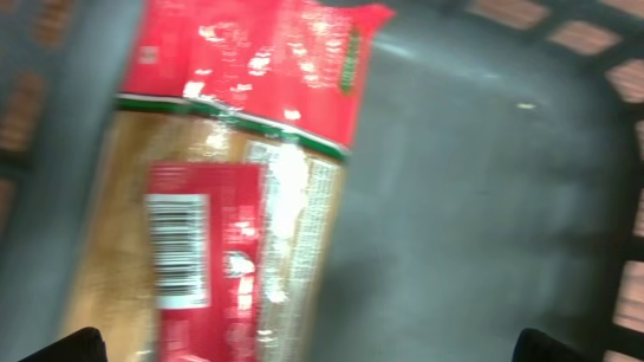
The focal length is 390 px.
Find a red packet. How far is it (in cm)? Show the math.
Pixel: (205, 194)
Endpoints: (157, 293), (259, 293)
Span in the image = 259 - 157 = 102 px
Physical span ~ 2.9 cm
Distance = focal length * physical span / span in the image = 390 * 2.9 / 102 = 11.1 cm
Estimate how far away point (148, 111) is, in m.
0.120
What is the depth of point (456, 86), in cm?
16.3
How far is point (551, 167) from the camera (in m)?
0.167
